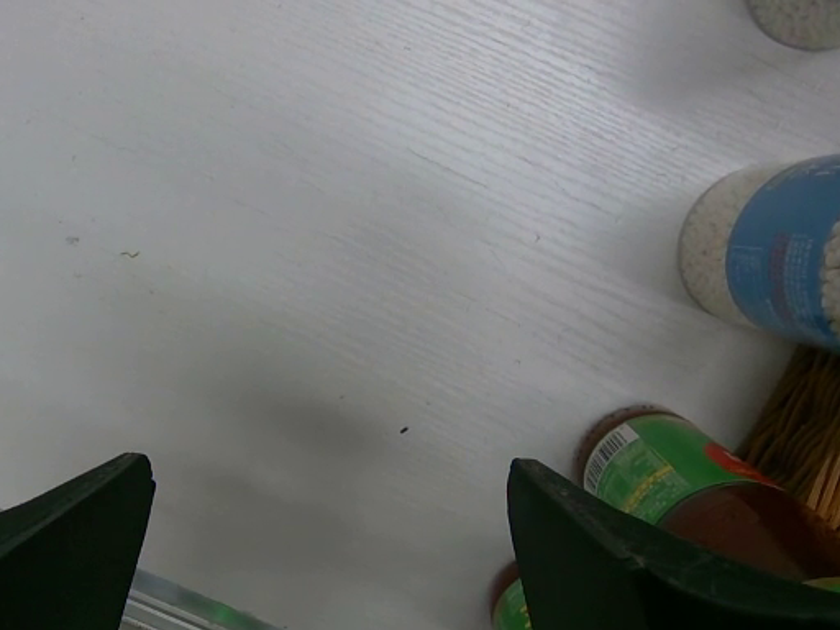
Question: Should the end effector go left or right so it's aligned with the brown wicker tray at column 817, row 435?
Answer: Right, no doubt.

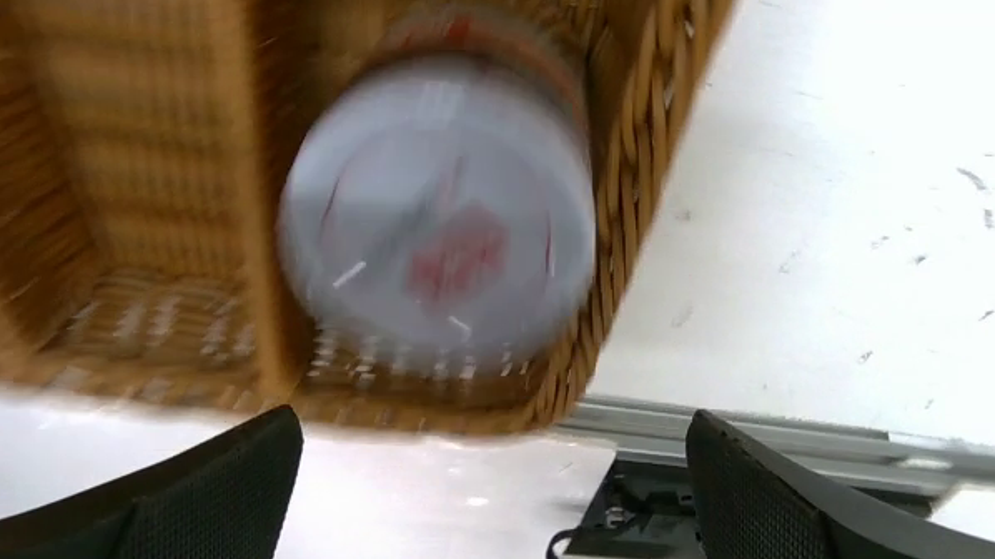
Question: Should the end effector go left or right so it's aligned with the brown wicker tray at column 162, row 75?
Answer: Left, no doubt.

